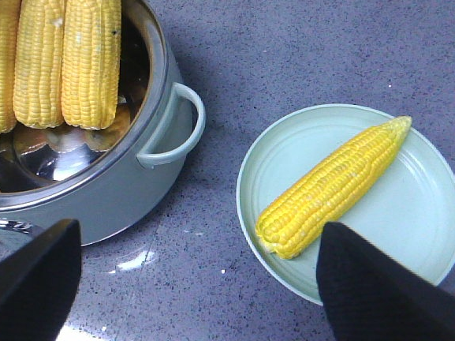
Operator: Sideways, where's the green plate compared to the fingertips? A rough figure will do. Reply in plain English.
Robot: It's 19cm right.
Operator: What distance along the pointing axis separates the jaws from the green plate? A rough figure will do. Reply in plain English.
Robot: 22cm from the fingertips.
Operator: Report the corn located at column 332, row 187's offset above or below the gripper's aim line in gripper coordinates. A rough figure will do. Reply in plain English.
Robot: You'd move 8cm down.
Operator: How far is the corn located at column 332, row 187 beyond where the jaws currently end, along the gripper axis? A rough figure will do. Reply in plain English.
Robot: Still 20cm.
